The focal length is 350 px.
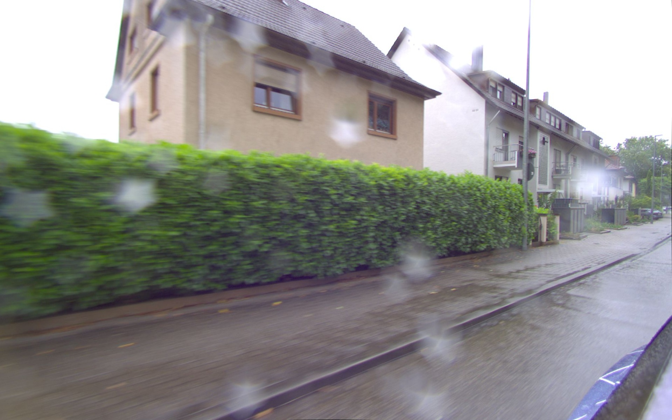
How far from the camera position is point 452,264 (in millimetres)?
8266

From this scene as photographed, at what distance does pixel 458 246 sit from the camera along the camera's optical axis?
8.78m

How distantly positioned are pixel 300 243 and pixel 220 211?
140 centimetres

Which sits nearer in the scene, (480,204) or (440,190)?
(440,190)

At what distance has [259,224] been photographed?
514 centimetres

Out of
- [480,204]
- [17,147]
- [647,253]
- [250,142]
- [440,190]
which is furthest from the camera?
[647,253]

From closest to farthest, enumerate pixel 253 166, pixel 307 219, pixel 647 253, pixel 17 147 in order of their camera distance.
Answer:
pixel 17 147 → pixel 253 166 → pixel 307 219 → pixel 647 253

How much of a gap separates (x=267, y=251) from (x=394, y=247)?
294cm

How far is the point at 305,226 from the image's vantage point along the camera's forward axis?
5694 millimetres

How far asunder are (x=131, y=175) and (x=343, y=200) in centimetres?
328

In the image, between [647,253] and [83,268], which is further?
[647,253]

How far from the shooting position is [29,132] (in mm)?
3779

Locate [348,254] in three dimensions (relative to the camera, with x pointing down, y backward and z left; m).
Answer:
(0.86, -6.35, -0.32)

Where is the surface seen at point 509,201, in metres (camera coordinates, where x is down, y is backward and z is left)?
(-0.13, -10.27, -5.25)

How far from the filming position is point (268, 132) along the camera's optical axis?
1051cm

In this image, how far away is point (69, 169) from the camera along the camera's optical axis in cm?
380

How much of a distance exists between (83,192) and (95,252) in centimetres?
66

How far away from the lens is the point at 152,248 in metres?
4.20

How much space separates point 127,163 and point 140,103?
2.39 ft

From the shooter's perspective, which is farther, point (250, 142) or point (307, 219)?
point (250, 142)

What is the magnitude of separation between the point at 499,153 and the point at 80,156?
21495mm

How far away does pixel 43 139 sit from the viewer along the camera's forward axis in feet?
12.4

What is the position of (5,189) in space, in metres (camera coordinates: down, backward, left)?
(-0.16, -3.43, 3.22)
